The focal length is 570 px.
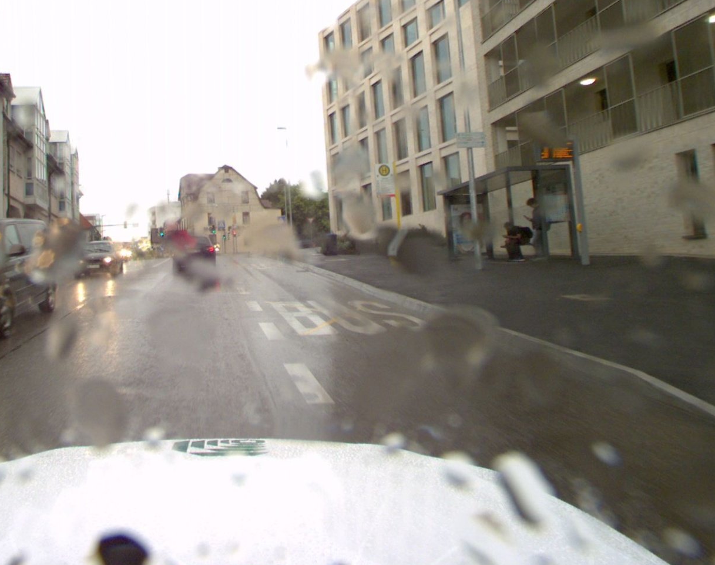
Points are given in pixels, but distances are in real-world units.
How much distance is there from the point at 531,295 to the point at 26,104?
89.9 feet

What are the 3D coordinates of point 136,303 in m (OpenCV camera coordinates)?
(-4.65, 0.49, 11.31)

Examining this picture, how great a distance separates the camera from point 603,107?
2176 cm

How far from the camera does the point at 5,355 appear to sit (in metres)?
6.46

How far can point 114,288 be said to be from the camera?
14926 millimetres

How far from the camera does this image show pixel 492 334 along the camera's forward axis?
8.74 metres

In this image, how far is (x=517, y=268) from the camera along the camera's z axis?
1565 centimetres

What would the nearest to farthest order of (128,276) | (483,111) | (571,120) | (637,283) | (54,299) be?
1. (54,299)
2. (637,283)
3. (128,276)
4. (571,120)
5. (483,111)

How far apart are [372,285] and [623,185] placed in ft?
28.5

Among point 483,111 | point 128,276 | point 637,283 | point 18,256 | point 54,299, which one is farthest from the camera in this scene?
point 483,111

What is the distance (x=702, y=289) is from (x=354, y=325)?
604cm

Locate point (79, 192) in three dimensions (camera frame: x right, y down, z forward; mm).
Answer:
(-22587, -7066, 42068)

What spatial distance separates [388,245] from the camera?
3079cm

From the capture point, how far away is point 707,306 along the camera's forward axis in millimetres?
10054

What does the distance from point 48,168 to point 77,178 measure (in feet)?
31.2

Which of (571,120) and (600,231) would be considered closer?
(600,231)

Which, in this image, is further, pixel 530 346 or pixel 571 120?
pixel 571 120

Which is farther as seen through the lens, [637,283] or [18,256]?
[637,283]

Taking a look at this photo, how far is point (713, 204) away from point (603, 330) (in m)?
9.59

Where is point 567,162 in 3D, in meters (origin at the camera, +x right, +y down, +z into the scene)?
(5.46, -3.33, 17.47)

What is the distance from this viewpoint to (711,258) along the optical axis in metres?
15.2

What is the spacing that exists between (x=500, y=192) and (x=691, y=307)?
15.4 metres

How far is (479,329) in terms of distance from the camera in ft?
30.1
